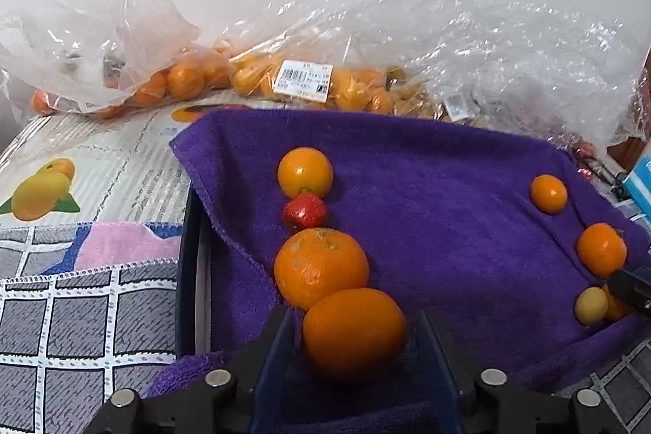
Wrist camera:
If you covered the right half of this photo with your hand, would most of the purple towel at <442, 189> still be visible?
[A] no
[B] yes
[A]
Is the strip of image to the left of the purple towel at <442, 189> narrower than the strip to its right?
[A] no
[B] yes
[A]
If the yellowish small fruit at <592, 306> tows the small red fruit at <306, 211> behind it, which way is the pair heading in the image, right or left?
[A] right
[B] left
[A]
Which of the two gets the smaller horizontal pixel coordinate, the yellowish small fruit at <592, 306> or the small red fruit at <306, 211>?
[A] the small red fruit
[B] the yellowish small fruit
[A]
